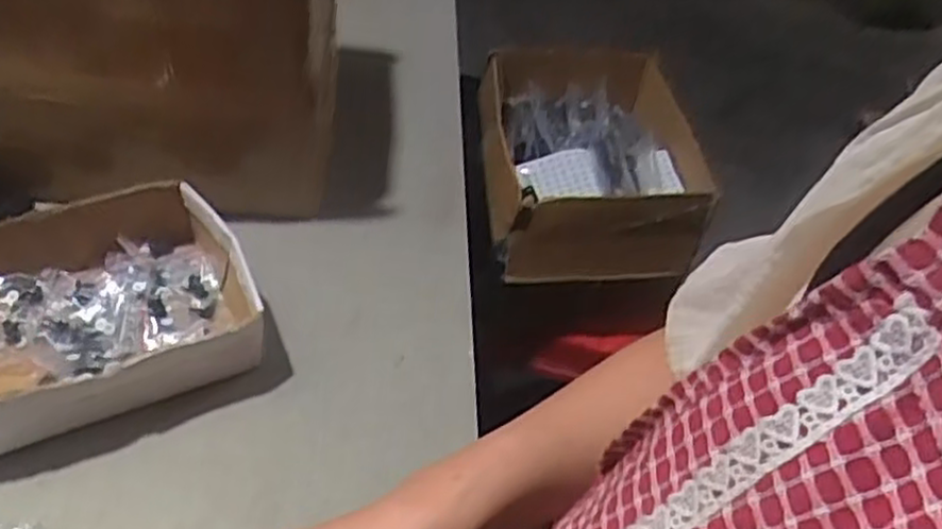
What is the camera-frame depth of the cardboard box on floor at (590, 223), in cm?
108.1
